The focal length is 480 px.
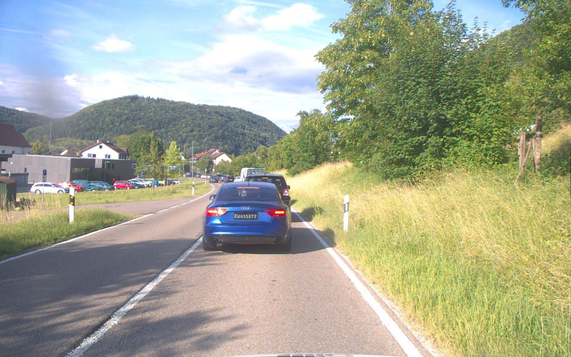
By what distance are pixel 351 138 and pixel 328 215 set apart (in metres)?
11.5

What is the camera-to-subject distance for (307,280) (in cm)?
722

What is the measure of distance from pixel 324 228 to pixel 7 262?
27.5ft

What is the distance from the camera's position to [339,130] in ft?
87.9

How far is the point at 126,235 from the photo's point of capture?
1218 centimetres

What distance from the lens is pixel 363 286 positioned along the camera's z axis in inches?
269

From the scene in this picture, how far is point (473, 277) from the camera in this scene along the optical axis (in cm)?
605

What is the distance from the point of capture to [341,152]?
31.8 m

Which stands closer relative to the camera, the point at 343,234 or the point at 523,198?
the point at 523,198

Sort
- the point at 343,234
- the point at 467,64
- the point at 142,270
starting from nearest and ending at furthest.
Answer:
the point at 142,270 → the point at 343,234 → the point at 467,64

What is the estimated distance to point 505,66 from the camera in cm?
1830

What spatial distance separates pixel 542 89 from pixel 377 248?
453 cm

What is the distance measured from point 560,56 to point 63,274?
10.7 meters

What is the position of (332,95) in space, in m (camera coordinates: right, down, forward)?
(2.41, -4.30, 26.97)

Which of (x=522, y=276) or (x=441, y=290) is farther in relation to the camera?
(x=522, y=276)

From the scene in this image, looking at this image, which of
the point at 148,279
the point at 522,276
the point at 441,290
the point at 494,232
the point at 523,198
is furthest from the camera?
the point at 523,198

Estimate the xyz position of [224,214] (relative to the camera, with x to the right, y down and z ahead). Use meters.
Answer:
(-1.24, 0.71, 9.14)

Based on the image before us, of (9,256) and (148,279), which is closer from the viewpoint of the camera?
(148,279)

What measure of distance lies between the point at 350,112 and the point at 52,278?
25876 mm

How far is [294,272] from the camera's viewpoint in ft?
25.3

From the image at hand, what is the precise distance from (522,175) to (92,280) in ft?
34.8

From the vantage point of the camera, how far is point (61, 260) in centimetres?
853

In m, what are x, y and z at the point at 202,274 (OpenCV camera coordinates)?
(-1.37, 1.47, 7.48)
